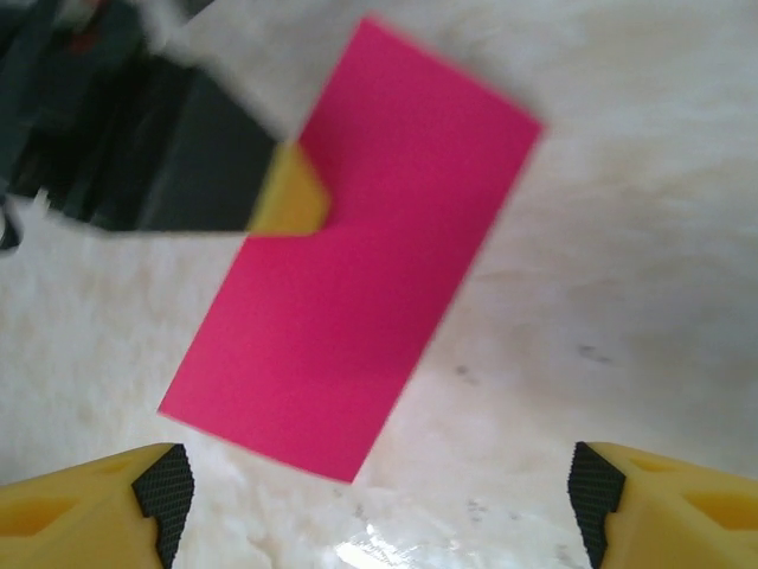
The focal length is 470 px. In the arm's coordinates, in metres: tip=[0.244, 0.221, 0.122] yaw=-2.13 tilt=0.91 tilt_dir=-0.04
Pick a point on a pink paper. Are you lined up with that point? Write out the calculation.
Pink paper: at (320, 325)
Spot straight below the gripper: (532, 450)
Gap right in the image ≈ -0.073 m
Gap up in the image ≈ 0.052 m
Image right, in the arm's axes = (cos(yaw), sin(yaw)) = (cos(-2.13), sin(-2.13)) = (-0.531, -0.848)
Image up, in the arm's axes = (-sin(yaw), cos(yaw)) = (0.848, -0.531)
Move = gap right × image right + gap up × image up = -0.073 × (-0.531, -0.848) + 0.052 × (0.848, -0.531) = (0.083, 0.034) m
New position = tip + move = (0.244, 0.221) + (0.083, 0.034) = (0.327, 0.255) m
Length of the move = √(0.083² + 0.034²) = 0.090 m
Lined up (within 0.02 m)? 0.090 ≥ 0.02, so no
